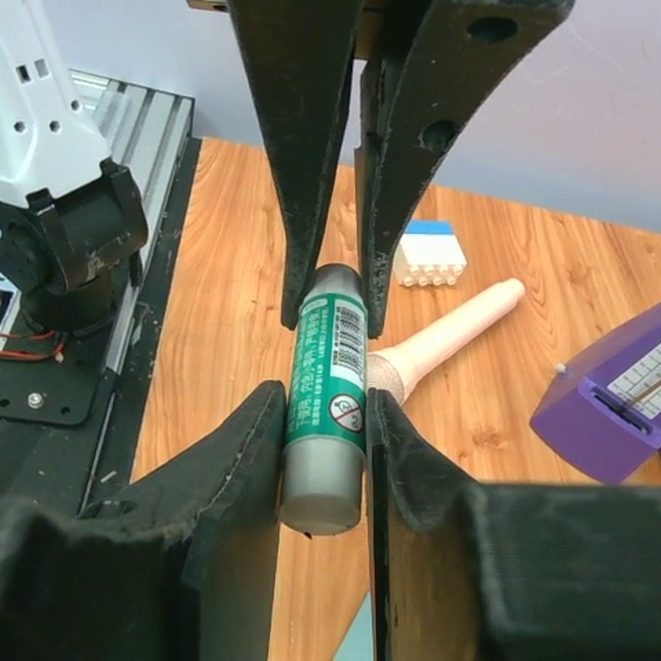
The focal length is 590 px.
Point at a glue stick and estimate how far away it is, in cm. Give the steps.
Position in the image: (324, 416)
Endpoints: (289, 398), (364, 401)
Span in the image = sqrt((364 - 289)^2 + (401 - 398)^2) = 75 px
True span ≈ 1.7 cm
Depth = focal length * true span / span in the image = 590 * 1.7 / 75 = 13.4 cm
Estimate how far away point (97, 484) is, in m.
0.410
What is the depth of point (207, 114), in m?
0.677
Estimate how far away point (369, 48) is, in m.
0.125
